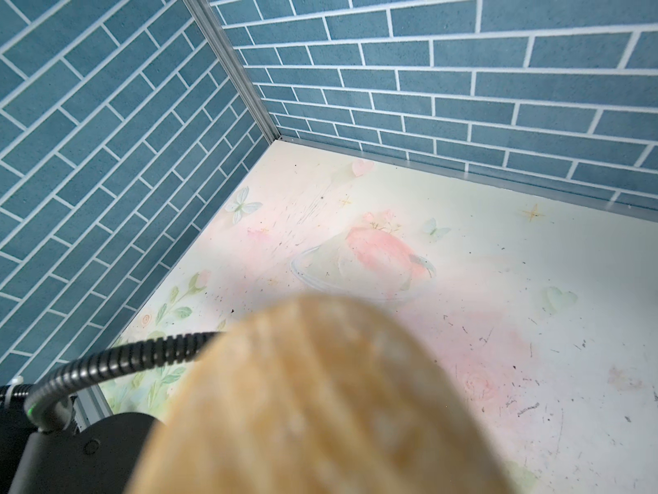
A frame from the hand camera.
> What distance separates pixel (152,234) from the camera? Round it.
69 centimeters
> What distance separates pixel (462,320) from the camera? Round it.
41 centimeters
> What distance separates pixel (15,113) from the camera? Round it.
46 centimeters
